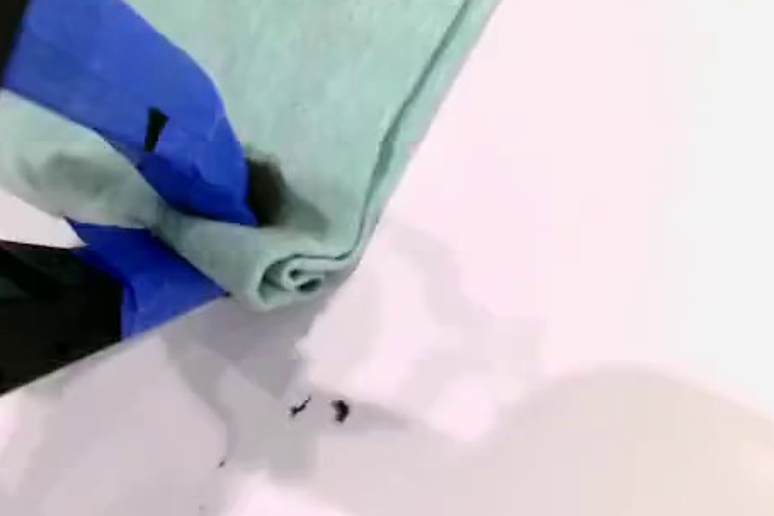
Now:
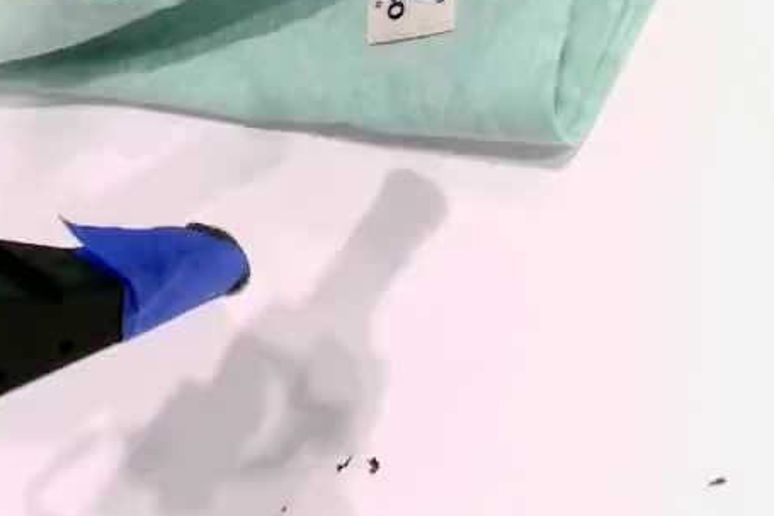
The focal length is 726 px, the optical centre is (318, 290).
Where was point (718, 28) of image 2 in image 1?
out of view
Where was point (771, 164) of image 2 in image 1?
out of view
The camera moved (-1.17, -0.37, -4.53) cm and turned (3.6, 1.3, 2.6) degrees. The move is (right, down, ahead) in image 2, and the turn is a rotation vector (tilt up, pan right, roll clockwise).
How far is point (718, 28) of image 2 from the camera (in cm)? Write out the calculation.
In image 1: out of view, so can't triangulate
Estimated depth ~ 13.8 cm
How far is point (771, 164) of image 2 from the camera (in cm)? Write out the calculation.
In image 1: out of view, so can't triangulate
Estimated depth ~ 13.2 cm
